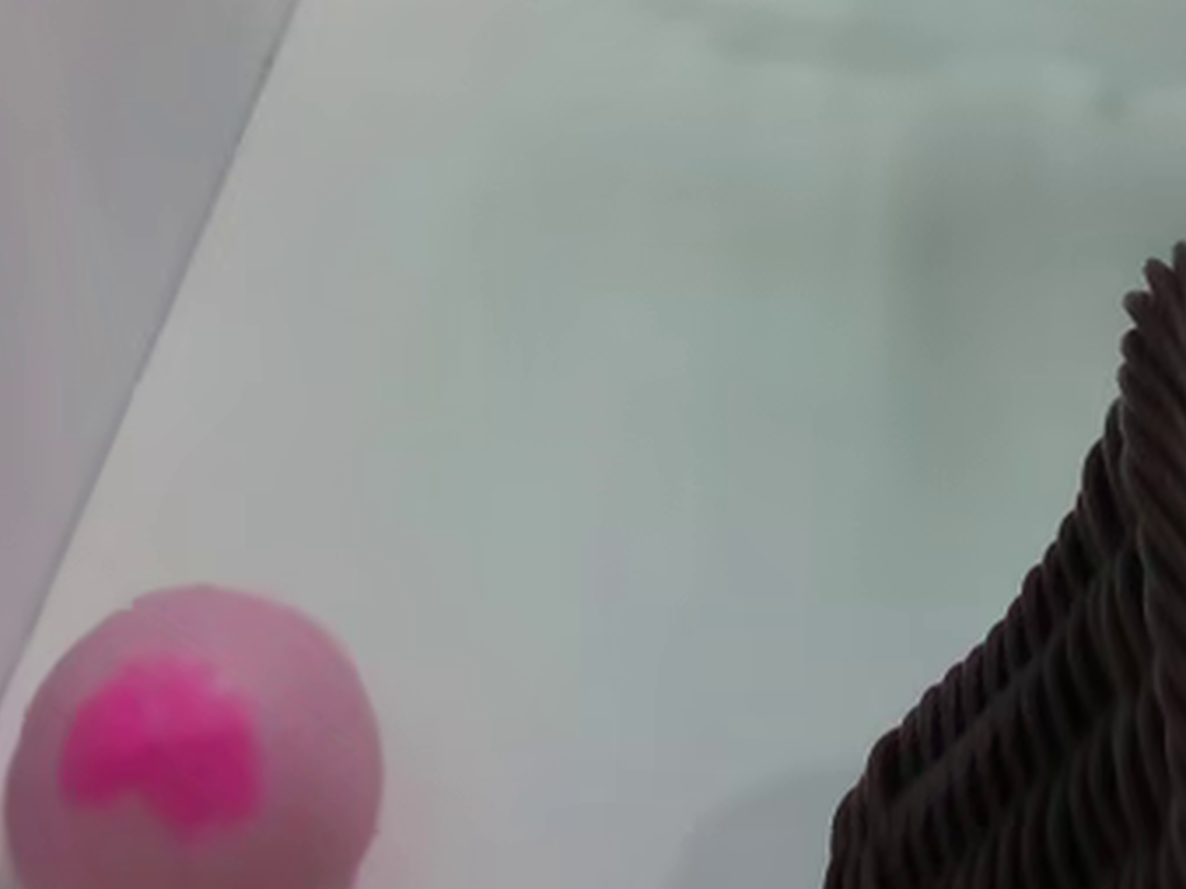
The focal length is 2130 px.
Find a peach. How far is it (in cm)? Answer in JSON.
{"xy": [190, 775], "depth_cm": 35.3}
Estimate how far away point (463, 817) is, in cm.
41.7
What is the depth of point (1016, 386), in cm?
51.1
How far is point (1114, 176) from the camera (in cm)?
57.1
